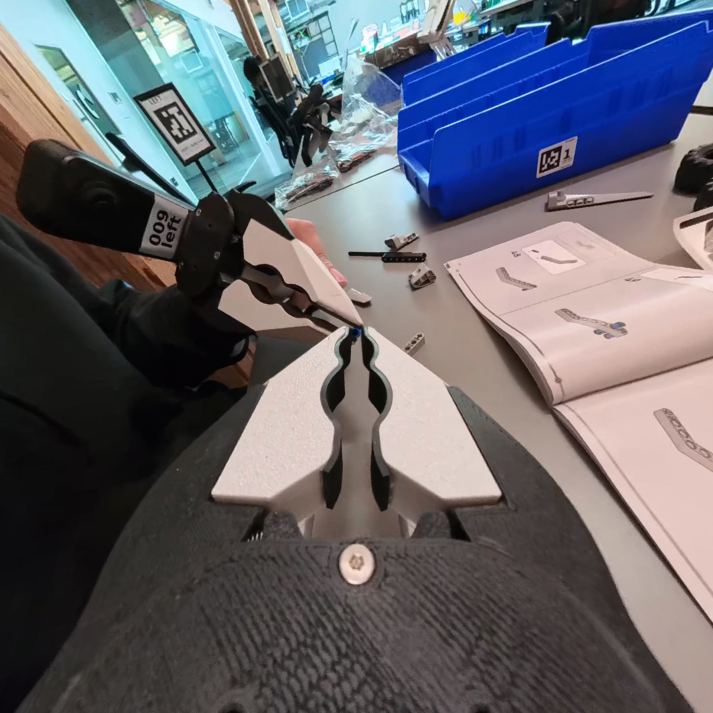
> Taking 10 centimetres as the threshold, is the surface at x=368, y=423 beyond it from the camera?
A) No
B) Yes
B) Yes
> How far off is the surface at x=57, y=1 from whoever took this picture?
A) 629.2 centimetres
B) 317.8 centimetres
B) 317.8 centimetres
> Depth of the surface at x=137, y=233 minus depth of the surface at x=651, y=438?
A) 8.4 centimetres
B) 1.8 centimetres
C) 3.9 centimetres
C) 3.9 centimetres
